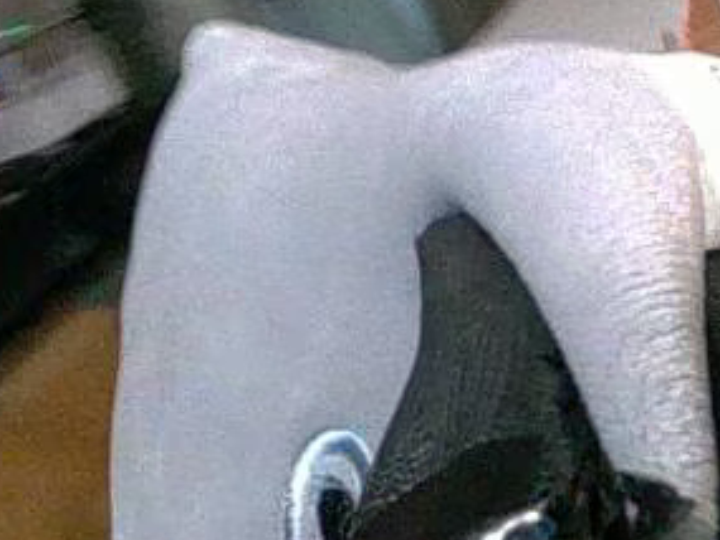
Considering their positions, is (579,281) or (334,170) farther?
(334,170)

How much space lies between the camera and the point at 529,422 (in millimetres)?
63

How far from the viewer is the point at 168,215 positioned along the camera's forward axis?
159mm

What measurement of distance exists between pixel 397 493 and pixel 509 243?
0.073 feet

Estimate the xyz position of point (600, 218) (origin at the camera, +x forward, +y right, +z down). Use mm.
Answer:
(70, 17, -3)

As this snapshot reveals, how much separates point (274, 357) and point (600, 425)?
2.81 inches

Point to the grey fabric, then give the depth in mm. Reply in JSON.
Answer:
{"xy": [592, 220], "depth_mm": 70}

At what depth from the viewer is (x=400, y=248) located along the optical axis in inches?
4.29

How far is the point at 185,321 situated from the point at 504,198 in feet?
0.253

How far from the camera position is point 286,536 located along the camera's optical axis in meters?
0.122

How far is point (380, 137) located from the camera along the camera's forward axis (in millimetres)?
116

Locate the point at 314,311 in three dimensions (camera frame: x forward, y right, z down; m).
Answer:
(0.123, -0.005, 0.005)

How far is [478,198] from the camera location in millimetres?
85

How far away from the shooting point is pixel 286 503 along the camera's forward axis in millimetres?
123

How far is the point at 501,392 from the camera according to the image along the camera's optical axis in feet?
0.215
